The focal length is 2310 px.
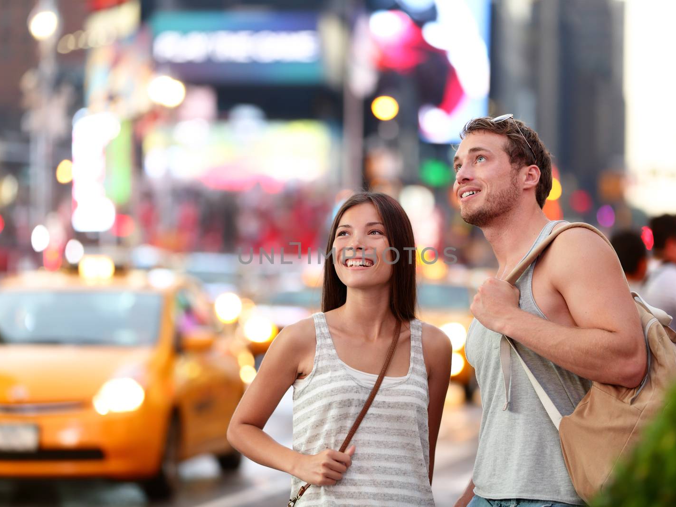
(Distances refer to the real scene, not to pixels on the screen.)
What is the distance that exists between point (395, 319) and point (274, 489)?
38.6 ft

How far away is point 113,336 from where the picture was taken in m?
18.3

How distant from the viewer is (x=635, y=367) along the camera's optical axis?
584 cm

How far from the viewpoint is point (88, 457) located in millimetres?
16397

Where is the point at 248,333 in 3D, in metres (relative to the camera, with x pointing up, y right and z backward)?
(-1.21, -1.35, -34.97)

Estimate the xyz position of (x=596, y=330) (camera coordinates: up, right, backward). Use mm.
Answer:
(-198, 665, -5951)

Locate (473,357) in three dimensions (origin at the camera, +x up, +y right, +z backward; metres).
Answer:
(-0.31, 0.40, -6.88)

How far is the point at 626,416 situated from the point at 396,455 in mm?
1083

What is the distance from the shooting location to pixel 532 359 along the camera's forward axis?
252 inches

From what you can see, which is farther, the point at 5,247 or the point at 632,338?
the point at 5,247

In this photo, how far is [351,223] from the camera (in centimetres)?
729

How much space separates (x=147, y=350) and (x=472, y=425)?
1082cm

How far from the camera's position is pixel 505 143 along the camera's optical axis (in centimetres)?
690

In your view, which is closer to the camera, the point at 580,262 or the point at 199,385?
the point at 580,262

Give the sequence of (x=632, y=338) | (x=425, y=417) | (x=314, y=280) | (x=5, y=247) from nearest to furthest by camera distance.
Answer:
1. (x=632, y=338)
2. (x=425, y=417)
3. (x=314, y=280)
4. (x=5, y=247)

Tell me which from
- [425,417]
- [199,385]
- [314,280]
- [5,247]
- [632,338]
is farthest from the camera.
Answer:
[5,247]

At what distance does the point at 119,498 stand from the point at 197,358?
175 cm

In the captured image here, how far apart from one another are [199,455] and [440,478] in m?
2.41

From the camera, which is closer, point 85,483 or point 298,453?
point 298,453

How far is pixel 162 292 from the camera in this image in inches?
761

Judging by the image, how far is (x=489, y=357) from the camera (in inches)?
262

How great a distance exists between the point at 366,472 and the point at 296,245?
2553 millimetres

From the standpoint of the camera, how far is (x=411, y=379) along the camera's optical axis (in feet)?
22.8
